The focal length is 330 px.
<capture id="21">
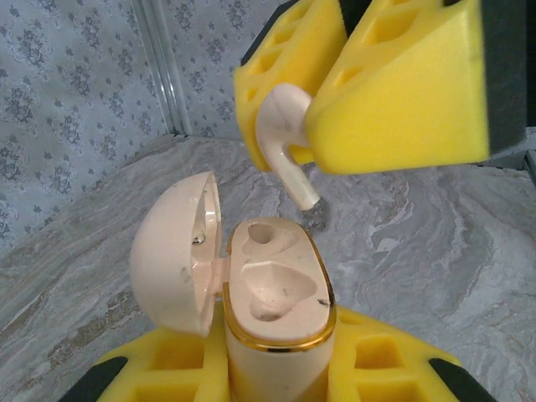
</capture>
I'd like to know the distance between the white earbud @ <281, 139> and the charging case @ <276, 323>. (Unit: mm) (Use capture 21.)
33 mm.
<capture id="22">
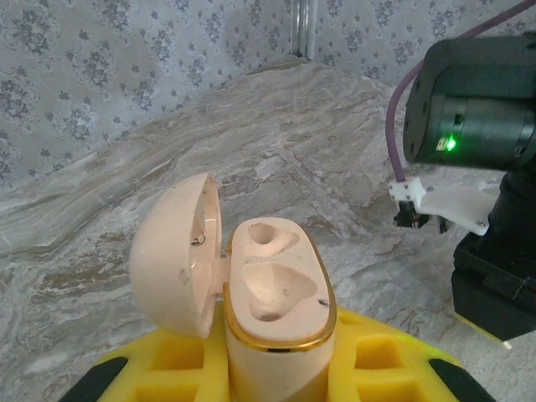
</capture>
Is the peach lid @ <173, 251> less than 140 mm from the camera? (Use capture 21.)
Yes.
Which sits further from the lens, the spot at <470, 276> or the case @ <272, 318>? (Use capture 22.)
The spot at <470, 276>.
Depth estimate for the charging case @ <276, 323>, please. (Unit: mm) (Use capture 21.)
59 mm.
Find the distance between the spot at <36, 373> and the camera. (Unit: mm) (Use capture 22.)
272 mm.
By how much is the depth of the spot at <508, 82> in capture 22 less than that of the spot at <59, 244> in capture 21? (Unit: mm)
310 mm.
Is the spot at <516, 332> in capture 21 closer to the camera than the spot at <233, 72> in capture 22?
Yes.
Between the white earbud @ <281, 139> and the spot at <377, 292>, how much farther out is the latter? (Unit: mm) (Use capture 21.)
305 mm.
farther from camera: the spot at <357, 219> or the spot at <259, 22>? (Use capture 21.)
The spot at <259, 22>.
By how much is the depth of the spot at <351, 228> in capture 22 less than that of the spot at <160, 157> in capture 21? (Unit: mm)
275 mm.
